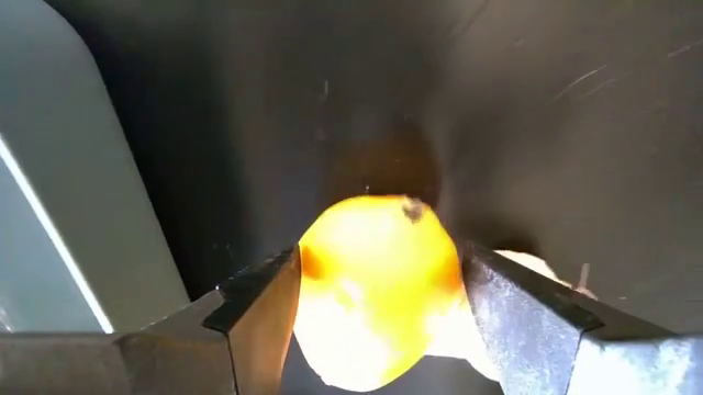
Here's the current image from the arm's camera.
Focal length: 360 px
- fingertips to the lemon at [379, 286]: 1.7 cm
